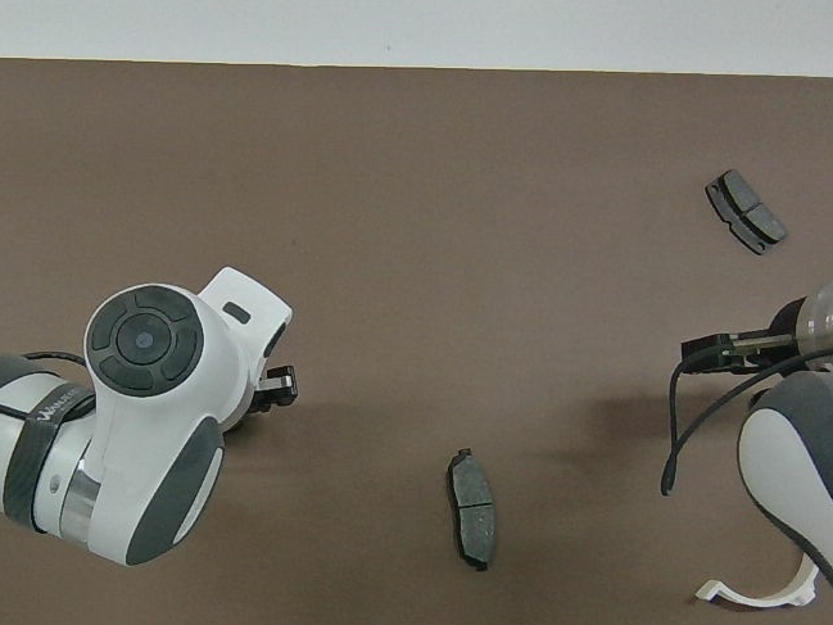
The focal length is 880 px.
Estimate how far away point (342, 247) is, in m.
0.90
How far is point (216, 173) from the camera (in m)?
0.92
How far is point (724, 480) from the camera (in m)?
0.88
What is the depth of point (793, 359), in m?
0.67
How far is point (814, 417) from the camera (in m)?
0.51
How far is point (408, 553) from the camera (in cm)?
86.1
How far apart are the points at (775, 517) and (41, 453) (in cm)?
45.6
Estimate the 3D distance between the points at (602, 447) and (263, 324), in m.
0.41
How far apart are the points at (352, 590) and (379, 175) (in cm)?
42.7
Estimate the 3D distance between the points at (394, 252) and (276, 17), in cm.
28.9
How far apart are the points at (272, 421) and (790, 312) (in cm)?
46.1
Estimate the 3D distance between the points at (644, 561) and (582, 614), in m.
0.08
